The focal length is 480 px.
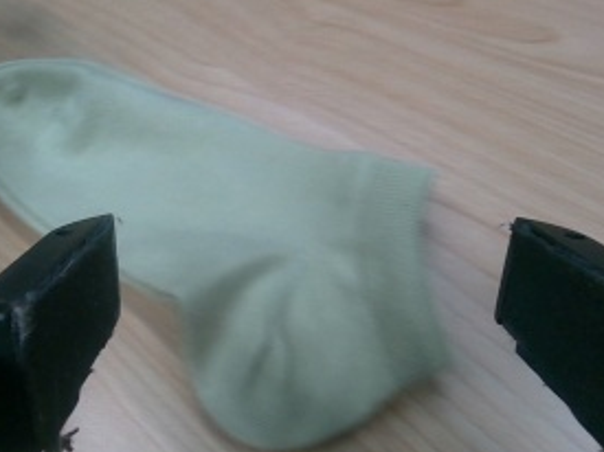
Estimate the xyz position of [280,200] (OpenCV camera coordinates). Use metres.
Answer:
(-0.008, -0.009, 0.163)

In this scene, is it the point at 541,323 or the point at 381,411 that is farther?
the point at 381,411

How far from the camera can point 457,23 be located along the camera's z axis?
0.214 m

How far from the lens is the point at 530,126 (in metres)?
0.183

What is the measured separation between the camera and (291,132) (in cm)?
18.8

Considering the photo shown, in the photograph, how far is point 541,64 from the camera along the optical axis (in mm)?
198

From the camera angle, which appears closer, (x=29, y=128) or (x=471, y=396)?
(x=471, y=396)

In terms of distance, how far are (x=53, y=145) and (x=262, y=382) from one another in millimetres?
128

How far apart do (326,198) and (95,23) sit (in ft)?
0.543

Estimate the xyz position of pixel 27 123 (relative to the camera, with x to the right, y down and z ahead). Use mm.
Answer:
(-113, -42, 187)

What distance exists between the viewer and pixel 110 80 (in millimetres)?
185

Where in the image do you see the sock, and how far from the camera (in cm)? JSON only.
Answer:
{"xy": [236, 255], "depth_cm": 14.6}

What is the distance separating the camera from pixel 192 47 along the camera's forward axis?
0.218 m

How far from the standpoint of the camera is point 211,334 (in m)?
0.132

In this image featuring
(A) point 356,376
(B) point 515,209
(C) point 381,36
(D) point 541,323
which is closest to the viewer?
(D) point 541,323

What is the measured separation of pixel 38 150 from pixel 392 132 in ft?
0.461

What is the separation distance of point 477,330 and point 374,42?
0.130 m

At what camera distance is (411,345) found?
12.8cm
